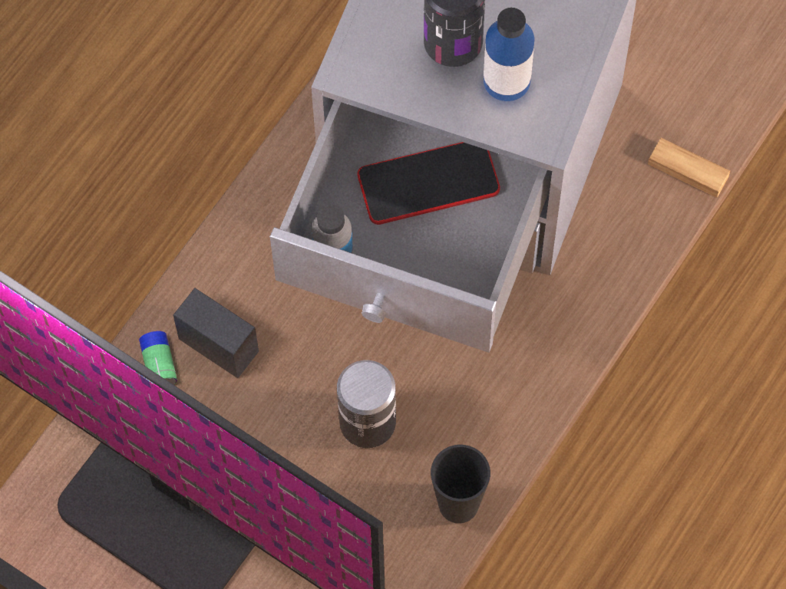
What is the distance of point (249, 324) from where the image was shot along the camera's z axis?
2.852 metres

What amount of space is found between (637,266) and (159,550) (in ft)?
2.176

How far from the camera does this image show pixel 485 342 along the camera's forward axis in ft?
8.955

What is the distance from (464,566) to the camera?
2819 millimetres

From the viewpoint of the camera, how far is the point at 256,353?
9.577 ft

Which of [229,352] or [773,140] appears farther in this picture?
[773,140]

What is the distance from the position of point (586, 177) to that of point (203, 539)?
2.116 ft

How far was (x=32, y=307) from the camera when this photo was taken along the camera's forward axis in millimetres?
2463

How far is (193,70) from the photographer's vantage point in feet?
12.933

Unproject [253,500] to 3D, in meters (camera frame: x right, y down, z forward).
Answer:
(-0.144, 0.213, 2.559)

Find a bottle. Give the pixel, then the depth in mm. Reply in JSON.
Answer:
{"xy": [508, 56], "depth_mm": 2630}

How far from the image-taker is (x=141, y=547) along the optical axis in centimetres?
282.0

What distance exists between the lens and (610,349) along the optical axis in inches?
114.97

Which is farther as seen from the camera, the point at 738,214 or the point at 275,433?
the point at 738,214

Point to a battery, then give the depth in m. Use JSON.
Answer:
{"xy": [158, 355], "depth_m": 2.886}

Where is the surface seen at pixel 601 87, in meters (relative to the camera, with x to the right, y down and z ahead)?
(0.236, -0.234, 2.798)

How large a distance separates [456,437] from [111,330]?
3.376 feet

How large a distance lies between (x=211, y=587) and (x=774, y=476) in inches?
45.90

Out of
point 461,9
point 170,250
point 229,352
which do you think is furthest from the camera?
point 170,250
